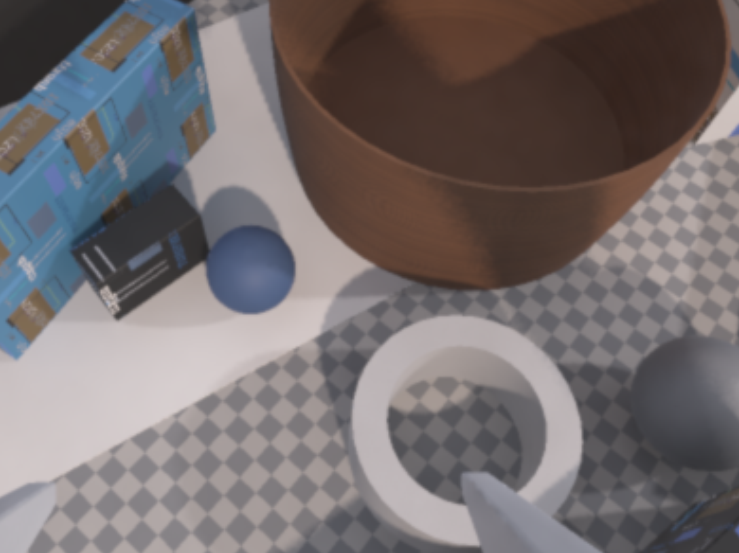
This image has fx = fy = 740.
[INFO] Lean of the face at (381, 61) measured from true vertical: 90 degrees
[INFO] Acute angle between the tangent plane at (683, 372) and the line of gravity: 52 degrees
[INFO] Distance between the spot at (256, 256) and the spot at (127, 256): 6.7 centimeters
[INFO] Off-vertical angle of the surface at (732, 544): 89 degrees
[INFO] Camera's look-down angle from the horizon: 64 degrees
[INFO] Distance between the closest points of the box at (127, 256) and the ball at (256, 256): 0.9 centimeters
